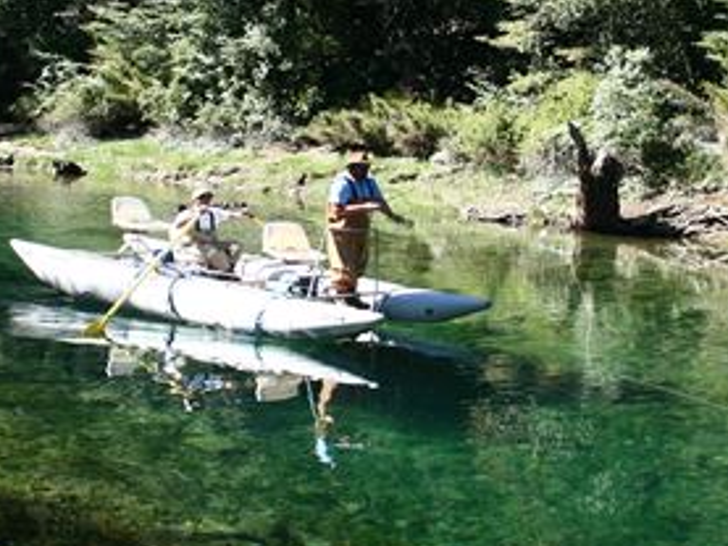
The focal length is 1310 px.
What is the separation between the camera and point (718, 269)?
69.3 feet

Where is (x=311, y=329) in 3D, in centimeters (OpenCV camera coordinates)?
(-50, 54, 1260)

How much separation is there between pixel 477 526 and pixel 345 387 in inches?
149

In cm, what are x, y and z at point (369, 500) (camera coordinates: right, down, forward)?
(4, 154, 898)

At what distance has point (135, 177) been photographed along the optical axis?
32929 mm

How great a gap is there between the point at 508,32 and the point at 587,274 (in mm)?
14960

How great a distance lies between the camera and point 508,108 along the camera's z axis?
30871mm

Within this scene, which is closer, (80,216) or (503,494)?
(503,494)

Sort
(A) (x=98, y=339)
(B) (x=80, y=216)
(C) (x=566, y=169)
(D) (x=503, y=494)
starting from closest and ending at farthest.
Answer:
(D) (x=503, y=494) < (A) (x=98, y=339) < (B) (x=80, y=216) < (C) (x=566, y=169)

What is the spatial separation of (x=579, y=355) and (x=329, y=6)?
83.9 ft

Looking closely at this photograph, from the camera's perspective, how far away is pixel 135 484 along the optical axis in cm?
896

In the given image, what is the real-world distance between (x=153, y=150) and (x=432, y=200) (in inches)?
401

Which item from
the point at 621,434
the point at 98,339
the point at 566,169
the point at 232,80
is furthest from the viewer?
the point at 232,80

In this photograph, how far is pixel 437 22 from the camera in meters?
38.6

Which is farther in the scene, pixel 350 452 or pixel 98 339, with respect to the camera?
pixel 98 339

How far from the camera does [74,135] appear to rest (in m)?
38.4

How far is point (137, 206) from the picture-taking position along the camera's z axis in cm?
1653

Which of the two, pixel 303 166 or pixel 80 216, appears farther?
pixel 303 166

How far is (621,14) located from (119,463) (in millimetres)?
24388

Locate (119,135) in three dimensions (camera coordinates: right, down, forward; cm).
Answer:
(-724, -410, 3892)

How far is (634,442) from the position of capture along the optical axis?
1087cm

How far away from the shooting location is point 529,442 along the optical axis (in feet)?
35.2

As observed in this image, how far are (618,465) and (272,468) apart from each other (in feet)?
8.91
